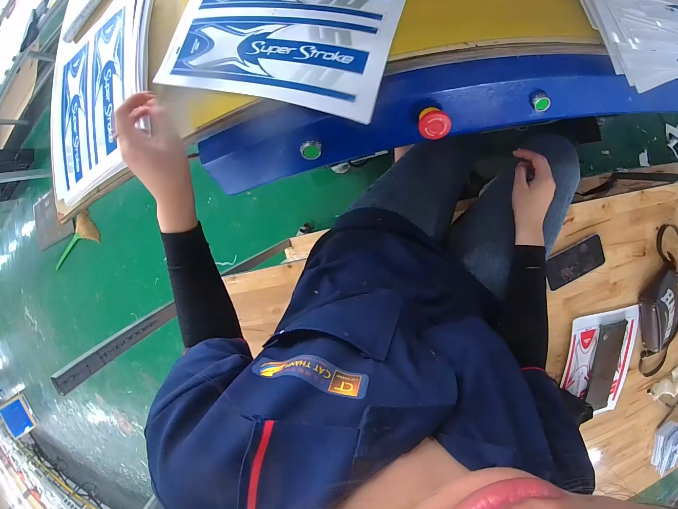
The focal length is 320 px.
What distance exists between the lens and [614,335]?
0.529 m

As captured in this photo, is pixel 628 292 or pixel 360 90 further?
pixel 628 292

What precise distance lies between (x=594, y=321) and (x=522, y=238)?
406 mm

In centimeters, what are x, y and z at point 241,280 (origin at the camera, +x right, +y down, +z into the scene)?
(-22.1, 5.9, 69.1)

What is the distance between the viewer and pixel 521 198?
39.9cm

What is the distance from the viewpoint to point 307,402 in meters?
0.197

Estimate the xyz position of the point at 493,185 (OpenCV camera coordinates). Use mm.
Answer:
(277, -126, 512)

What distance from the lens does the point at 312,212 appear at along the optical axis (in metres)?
1.380

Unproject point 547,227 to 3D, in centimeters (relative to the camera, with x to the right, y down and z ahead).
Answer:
(33.5, -4.4, 42.6)

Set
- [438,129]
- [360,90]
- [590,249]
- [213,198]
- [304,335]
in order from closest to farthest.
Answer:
[304,335], [360,90], [438,129], [590,249], [213,198]

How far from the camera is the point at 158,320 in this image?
52.7 cm

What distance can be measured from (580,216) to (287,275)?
2.116 ft

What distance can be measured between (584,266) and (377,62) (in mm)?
595

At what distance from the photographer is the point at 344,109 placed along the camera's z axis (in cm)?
31.7

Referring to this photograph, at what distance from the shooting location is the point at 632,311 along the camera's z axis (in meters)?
0.521

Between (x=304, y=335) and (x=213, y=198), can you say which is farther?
(x=213, y=198)

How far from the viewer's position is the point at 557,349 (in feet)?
1.946

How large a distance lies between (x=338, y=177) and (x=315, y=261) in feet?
3.026

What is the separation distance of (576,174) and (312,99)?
0.485m

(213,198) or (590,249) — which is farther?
(213,198)

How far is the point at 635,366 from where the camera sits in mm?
546

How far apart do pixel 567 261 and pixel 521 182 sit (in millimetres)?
279

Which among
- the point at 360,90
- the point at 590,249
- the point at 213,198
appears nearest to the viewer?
the point at 360,90
